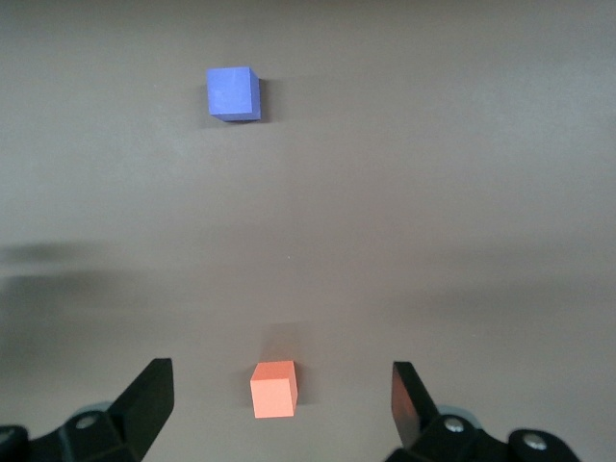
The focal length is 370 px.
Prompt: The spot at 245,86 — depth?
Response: Roughly 19.5 inches.

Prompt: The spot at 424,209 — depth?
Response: Roughly 22.4 inches.

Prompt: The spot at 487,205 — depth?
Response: Roughly 22.1 inches.

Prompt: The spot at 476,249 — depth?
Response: Roughly 22.6 inches.

